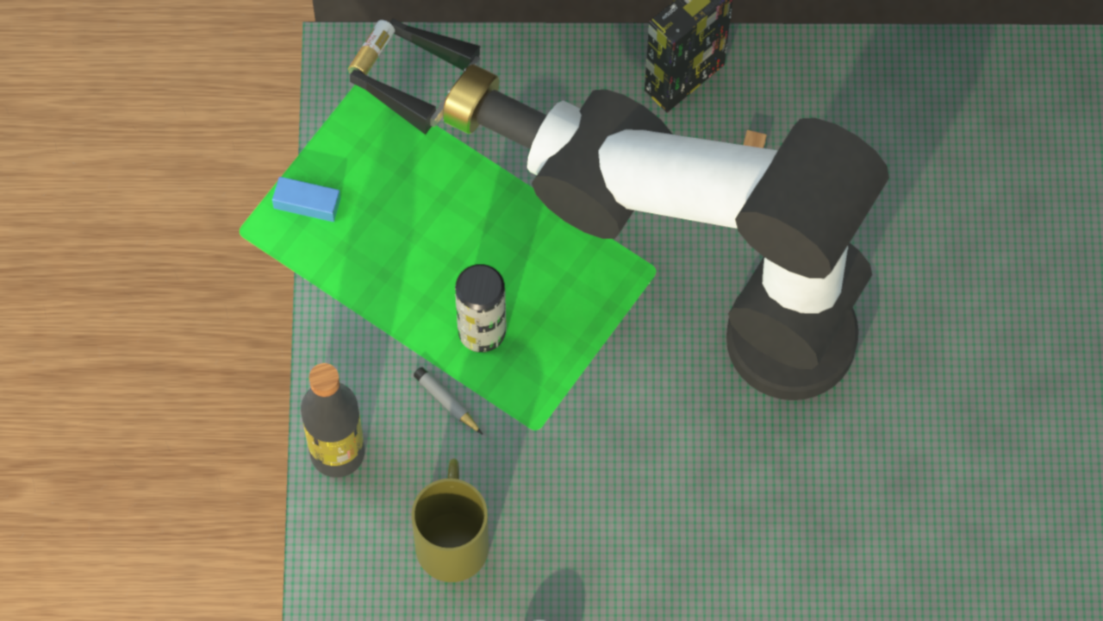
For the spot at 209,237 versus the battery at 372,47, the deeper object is the spot at 209,237.
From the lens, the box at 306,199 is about 3.53 m away.
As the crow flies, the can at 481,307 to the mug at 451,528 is 0.24 m.
